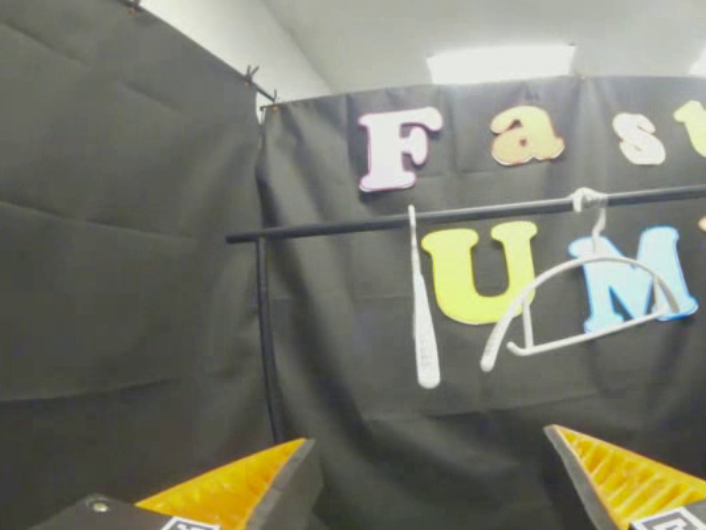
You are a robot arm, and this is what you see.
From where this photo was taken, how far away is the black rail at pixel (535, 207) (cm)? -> 49cm
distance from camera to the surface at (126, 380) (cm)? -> 80cm
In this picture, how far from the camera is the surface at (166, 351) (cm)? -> 93cm
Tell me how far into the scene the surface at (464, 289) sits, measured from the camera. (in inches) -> 46in
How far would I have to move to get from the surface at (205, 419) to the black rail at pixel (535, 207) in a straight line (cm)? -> 95cm
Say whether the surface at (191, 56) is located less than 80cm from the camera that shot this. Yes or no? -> no
